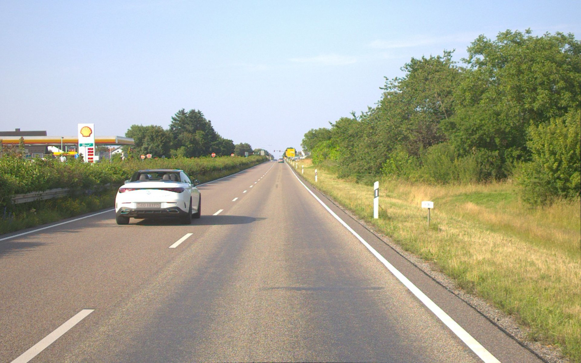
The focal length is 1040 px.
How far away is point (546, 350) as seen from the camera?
9017mm

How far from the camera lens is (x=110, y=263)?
51.8 ft

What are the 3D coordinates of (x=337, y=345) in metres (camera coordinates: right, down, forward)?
(0.41, 1.40, 8.76)

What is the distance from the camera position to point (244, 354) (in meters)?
8.39

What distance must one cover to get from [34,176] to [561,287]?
18.1 metres

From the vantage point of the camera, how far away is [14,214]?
2316cm

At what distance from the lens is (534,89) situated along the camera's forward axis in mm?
68219

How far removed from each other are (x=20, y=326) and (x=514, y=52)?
63670 mm

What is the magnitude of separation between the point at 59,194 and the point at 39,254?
1329 centimetres

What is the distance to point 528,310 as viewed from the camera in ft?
35.7

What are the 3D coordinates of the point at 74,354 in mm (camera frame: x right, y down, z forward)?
(-1705, 1400, 8263)

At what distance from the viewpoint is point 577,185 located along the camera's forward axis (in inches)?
1590

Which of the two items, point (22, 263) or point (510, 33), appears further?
point (510, 33)

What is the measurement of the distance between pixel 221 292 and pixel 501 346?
422 cm

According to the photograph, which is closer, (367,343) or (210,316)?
(367,343)

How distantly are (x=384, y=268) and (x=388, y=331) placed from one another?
5634mm

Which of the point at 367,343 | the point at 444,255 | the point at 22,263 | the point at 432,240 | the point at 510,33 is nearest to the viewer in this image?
the point at 367,343

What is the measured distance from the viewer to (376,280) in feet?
44.8

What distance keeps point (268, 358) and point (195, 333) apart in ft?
4.53

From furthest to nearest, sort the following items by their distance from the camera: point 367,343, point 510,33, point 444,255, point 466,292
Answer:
point 510,33
point 444,255
point 466,292
point 367,343

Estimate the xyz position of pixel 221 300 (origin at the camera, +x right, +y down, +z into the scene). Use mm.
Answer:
(-759, 1380, 11720)

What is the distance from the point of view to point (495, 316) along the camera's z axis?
11.1 meters

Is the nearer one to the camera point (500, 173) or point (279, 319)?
point (279, 319)
